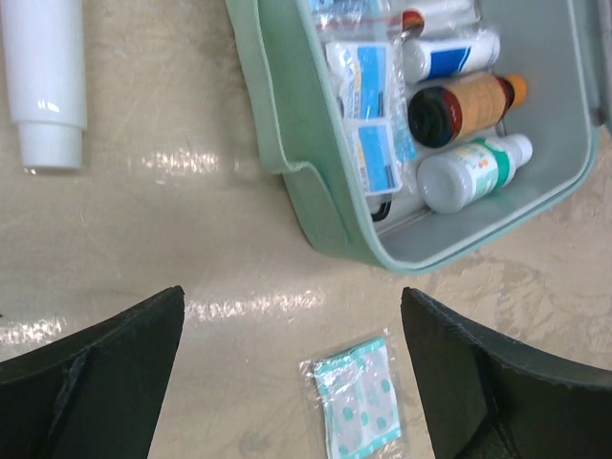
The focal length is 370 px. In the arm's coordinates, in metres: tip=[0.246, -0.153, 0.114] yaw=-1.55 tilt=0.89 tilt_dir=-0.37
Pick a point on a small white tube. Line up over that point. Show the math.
Small white tube: pixel (41, 29)
Spot straight below the gripper: (227, 263)
Gap right in the picture ≈ -0.094 m
Gap up in the picture ≈ 0.116 m
Picture right, in the arm's axes = (cos(yaw), sin(yaw)) = (cos(-1.55), sin(-1.55)) = (0.021, -1.000)
Picture up, in the arm's axes = (-sin(yaw), cos(yaw)) = (1.000, 0.021)
Move = gap right × picture right + gap up × picture up = -0.094 × (0.021, -1.000) + 0.116 × (1.000, 0.021) = (0.114, 0.096) m
New position = tip + move = (0.246, -0.153) + (0.114, 0.096) = (0.360, -0.057) m
Length of the move = √(0.114² + 0.096²) = 0.149 m
Lined up before the move (within 0.02 m)? 0.149 ≥ 0.02, so no
